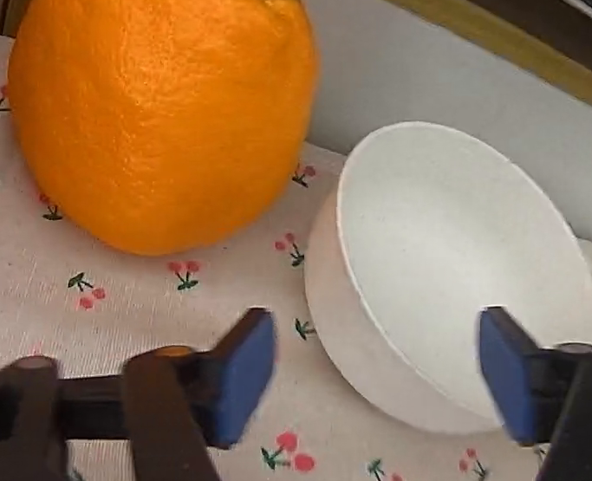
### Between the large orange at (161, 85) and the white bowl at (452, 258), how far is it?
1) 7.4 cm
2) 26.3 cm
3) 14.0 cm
3

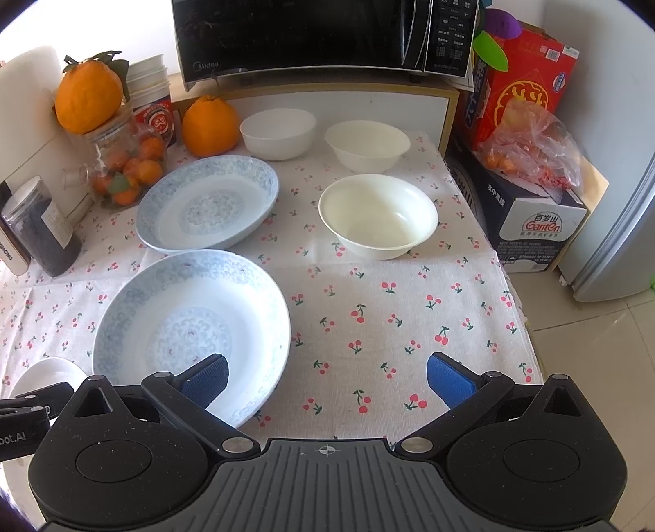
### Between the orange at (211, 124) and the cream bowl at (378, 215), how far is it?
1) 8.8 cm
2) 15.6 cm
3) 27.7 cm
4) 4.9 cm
3

